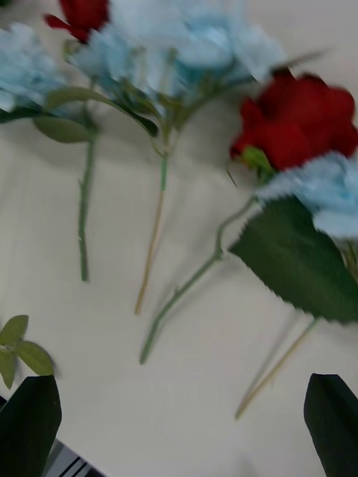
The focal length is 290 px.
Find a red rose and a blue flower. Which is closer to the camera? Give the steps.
Red rose: at (289, 121), depth ≈ 17.5 cm
Blue flower: at (25, 71), depth ≈ 26.2 cm
Comparison: 17.5 < 26.2
Closer: red rose
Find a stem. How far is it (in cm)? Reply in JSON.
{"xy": [275, 370], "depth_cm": 27.6}
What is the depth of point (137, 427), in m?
0.350
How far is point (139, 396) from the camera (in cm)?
34.1
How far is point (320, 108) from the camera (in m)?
0.175
